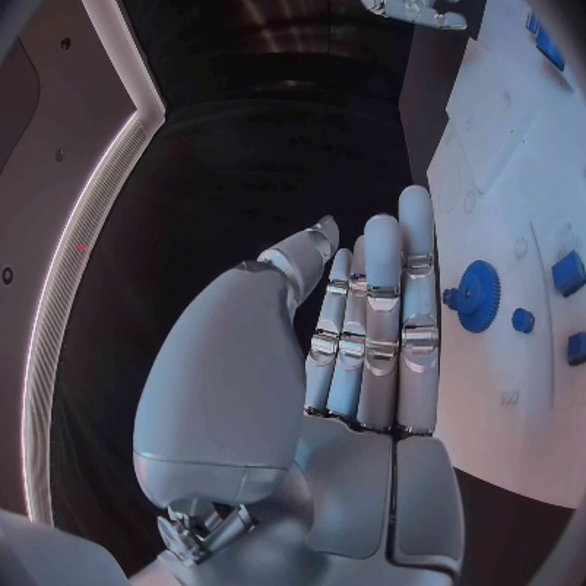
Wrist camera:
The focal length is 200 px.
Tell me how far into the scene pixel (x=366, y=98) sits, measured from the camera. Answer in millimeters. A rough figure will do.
930 mm
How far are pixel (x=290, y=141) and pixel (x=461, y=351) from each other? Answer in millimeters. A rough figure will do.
993 mm
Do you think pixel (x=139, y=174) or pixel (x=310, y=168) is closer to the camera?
pixel (x=310, y=168)
